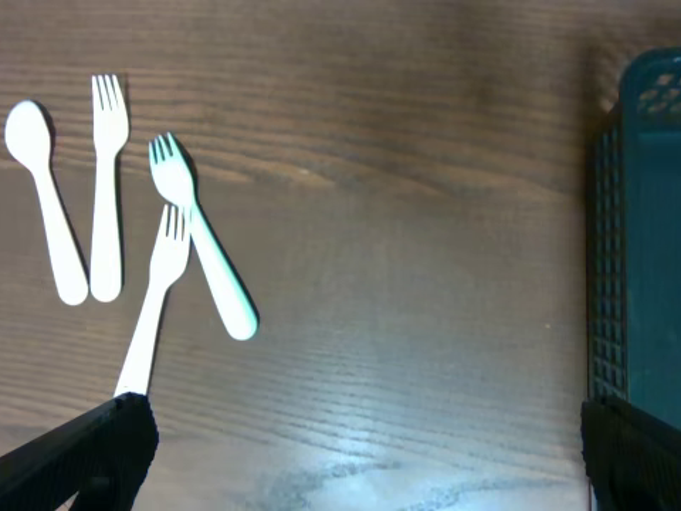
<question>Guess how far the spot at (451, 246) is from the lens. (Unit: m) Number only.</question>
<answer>0.309</answer>
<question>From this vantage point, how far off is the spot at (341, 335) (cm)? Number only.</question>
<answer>31.6</answer>
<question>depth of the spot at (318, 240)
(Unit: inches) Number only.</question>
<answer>12.7</answer>
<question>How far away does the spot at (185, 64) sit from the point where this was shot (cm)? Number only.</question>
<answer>34.6</answer>
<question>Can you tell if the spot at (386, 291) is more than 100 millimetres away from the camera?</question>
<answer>Yes.</answer>
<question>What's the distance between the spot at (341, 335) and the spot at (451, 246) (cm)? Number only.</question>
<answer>9.7</answer>
